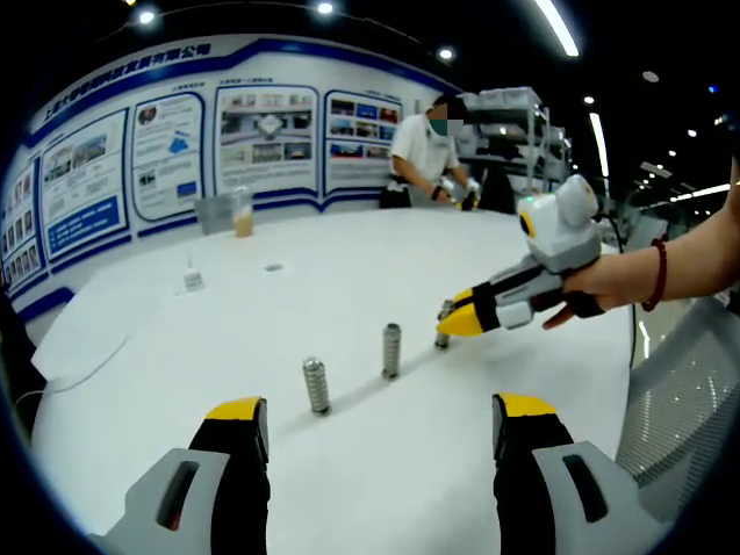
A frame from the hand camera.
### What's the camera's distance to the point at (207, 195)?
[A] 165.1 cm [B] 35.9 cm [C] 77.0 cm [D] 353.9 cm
A

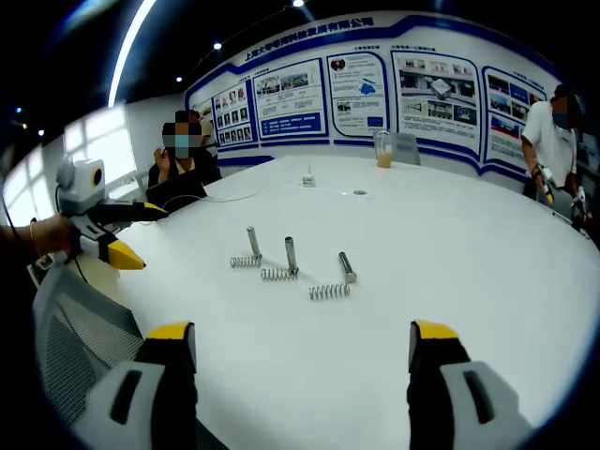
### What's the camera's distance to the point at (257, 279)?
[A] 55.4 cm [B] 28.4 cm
B

